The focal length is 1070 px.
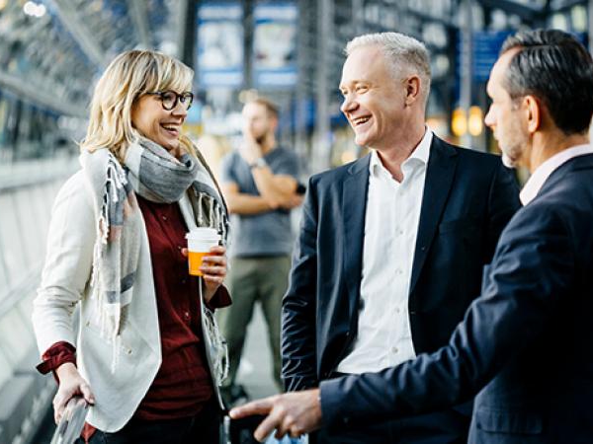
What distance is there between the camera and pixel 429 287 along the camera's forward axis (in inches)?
118

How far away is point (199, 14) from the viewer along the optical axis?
20788 mm

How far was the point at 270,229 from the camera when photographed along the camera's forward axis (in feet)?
22.1

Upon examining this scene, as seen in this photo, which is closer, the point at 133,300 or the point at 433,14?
the point at 133,300

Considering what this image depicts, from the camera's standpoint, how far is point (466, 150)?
10.4 feet

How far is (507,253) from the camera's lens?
219 centimetres

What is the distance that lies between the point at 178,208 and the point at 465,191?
890 mm

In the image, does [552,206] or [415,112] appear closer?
[552,206]

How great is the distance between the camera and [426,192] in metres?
3.06

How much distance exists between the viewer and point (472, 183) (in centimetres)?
307

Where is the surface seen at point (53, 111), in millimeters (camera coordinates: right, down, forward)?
(-5589, -2561, 24537)

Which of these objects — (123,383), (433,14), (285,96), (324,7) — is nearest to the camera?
(123,383)

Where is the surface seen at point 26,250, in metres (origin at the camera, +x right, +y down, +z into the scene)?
(-3.31, 0.35, 13.05)

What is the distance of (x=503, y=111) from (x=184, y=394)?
1307mm

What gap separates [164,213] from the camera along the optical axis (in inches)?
128

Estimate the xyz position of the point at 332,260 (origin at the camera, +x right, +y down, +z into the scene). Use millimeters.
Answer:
(107, 116, 3170)

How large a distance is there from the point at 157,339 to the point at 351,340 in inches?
21.8

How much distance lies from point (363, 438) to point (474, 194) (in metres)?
0.77

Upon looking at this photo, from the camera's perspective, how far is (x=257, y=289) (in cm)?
673

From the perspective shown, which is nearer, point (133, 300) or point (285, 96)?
point (133, 300)

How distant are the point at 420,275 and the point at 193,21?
35.9 ft

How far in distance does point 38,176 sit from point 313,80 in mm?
35026

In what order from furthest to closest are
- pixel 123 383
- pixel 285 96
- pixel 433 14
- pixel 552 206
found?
1. pixel 285 96
2. pixel 433 14
3. pixel 123 383
4. pixel 552 206
